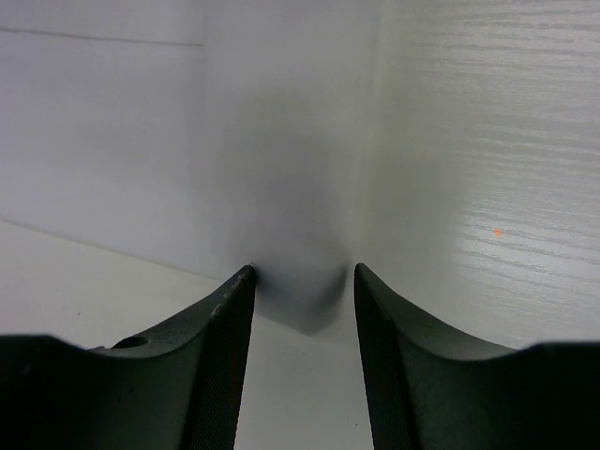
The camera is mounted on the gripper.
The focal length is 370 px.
how far is it point x=90, y=67 to point x=179, y=381
(Unit: cm) Return JSON.
=> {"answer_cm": 16.9}
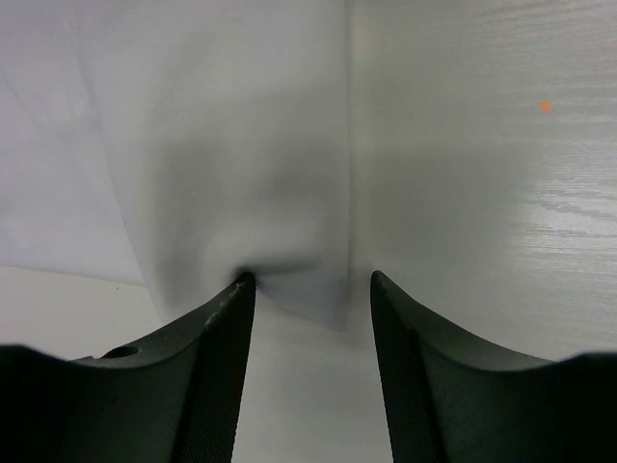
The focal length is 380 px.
how far is it point x=176, y=359 to point x=490, y=157
(Unit: cm) Return JSON.
=> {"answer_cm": 11.0}
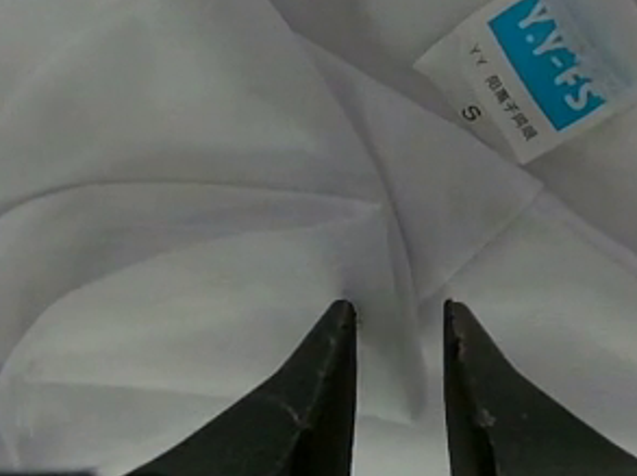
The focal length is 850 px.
how far is it point x=516, y=244 to point x=322, y=61
(Unit: cm) Return JSON.
=> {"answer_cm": 4.6}
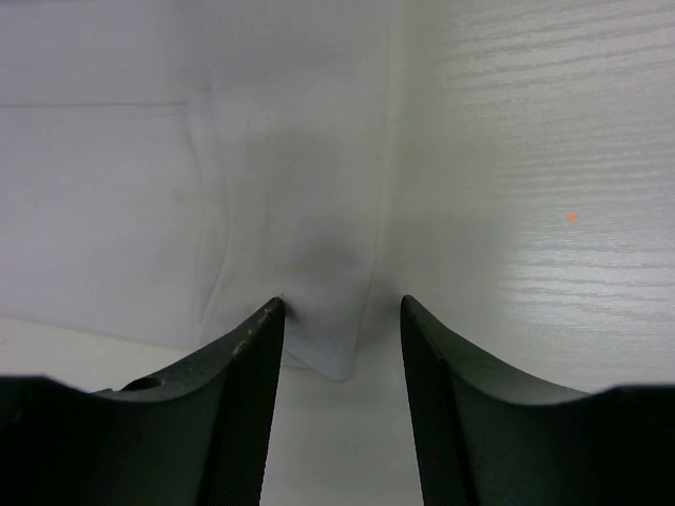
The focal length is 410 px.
how far is it point x=196, y=242 to point x=60, y=161
(Unit: cm) Return JSON.
=> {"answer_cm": 7.6}
